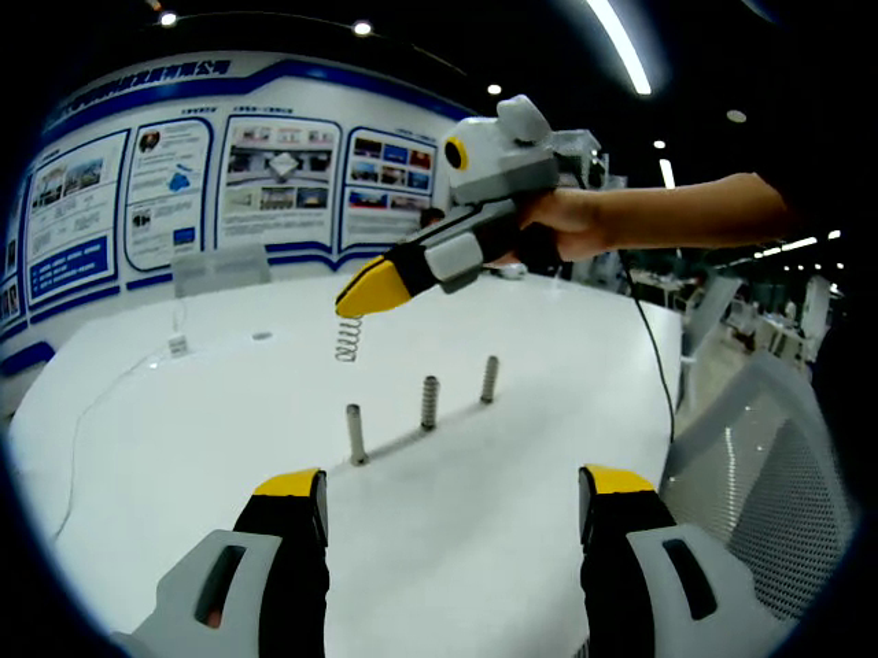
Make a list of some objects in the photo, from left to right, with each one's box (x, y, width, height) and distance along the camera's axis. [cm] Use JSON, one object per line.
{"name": "gray mesh chair", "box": [171, 244, 99, 53], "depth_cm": 91.2}
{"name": "white information board", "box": [215, 115, 127, 136], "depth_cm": 165.1}
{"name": "white information board", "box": [342, 129, 94, 120], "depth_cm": 228.8}

